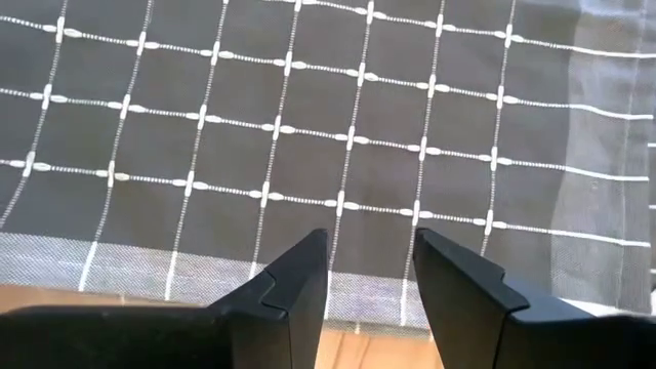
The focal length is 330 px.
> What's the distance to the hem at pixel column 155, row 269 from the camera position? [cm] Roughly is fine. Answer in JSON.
{"answer_cm": 15}
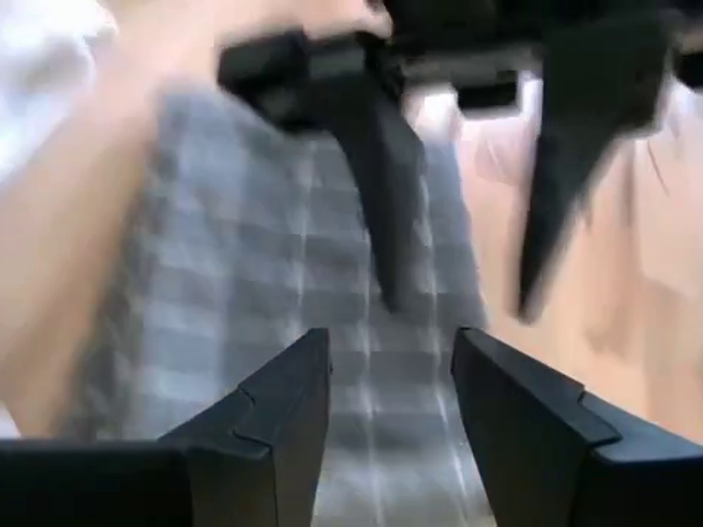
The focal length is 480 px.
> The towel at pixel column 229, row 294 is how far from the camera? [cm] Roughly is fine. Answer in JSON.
{"answer_cm": 24}
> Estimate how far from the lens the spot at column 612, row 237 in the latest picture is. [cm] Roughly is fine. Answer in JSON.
{"answer_cm": 32}
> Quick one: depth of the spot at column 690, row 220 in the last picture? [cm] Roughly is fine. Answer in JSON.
{"answer_cm": 35}
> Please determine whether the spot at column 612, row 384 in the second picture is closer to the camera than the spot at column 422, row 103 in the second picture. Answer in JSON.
{"answer": true}
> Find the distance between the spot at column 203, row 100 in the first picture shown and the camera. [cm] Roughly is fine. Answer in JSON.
{"answer_cm": 15}
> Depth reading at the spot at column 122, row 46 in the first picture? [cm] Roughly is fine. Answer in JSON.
{"answer_cm": 15}
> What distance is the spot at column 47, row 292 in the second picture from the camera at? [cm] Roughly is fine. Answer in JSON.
{"answer_cm": 21}
